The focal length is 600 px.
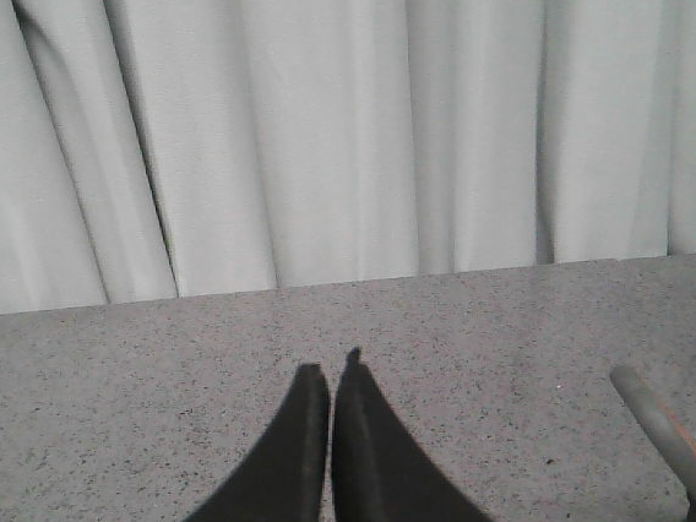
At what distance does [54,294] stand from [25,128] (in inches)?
6.82

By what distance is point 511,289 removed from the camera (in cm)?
63.2

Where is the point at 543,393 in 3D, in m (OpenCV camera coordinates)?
(0.156, 0.106, 0.495)

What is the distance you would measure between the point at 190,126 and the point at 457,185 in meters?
0.279

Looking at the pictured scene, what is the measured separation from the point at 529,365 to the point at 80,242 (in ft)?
1.443

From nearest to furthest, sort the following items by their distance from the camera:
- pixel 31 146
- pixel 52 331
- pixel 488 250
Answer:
pixel 31 146 → pixel 52 331 → pixel 488 250

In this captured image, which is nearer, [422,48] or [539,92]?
[422,48]

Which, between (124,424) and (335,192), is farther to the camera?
(335,192)

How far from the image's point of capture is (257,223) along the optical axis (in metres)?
0.618

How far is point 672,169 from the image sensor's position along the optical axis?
0.667 meters

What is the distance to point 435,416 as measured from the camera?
0.476m

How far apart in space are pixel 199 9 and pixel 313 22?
0.107 meters

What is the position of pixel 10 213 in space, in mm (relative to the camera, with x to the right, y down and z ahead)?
(-326, -46, 579)

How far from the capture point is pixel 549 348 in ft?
1.788

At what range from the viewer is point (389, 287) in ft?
2.110

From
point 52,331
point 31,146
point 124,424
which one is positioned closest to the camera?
point 124,424

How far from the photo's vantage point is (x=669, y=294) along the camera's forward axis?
0.617 m

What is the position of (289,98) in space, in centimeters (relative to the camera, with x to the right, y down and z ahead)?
(-5.8, -16.2, 59.5)

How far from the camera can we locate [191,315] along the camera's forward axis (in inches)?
23.87

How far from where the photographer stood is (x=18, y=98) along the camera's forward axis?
53.0 centimetres

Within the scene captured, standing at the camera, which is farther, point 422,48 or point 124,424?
point 422,48

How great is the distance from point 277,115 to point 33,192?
24.4 centimetres

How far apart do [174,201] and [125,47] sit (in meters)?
0.146
